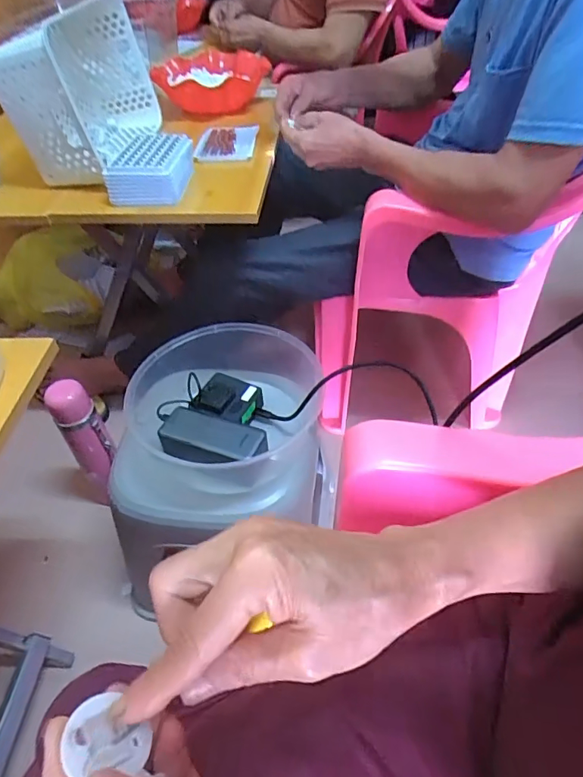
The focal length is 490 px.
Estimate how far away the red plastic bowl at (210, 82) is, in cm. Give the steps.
Edges: (150, 70), (271, 69)
Physical size ~ 23.7 cm
Apparent size = sqrt((271 - 150)**2 + (70 - 69)**2) = 121 px
Distance from the camera = focal length * physical size / apparent size = 490 * 23.7 / 121 = 96.0 cm
